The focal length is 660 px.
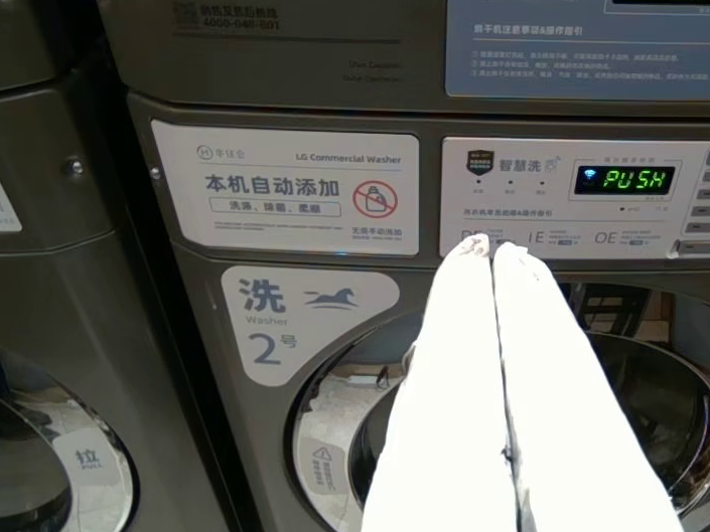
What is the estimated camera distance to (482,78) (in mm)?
421

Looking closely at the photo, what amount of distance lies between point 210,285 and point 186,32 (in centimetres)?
21.2

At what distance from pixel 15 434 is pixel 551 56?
66.7 centimetres

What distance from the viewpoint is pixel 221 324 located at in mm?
596

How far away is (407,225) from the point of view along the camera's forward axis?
1.647 feet

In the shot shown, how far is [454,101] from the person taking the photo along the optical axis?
43.2 cm

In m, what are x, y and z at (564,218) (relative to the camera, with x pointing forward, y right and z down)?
(0.483, 0.156, -0.036)

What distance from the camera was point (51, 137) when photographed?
0.517 m

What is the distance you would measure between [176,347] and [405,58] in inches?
15.67

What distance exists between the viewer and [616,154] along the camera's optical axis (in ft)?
1.464

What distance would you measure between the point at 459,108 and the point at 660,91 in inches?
5.10

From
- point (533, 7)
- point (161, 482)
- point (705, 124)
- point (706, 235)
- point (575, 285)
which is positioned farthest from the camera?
point (161, 482)

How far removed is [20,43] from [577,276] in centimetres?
43.1

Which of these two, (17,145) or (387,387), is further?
(387,387)

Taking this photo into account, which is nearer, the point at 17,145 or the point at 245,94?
the point at 245,94

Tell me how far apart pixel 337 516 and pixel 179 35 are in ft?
1.839

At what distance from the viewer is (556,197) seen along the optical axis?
47.2cm

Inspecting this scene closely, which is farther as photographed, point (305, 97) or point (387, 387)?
point (387, 387)

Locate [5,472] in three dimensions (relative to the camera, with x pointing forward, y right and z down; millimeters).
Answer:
(791, -399, 239)

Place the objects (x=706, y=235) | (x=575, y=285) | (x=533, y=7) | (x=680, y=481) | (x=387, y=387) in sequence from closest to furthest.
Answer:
1. (x=533, y=7)
2. (x=706, y=235)
3. (x=575, y=285)
4. (x=387, y=387)
5. (x=680, y=481)

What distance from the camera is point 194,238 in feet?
1.766

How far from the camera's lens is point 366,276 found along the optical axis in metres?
0.538

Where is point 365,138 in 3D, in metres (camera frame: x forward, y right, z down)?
(0.459, 0.008, -0.087)
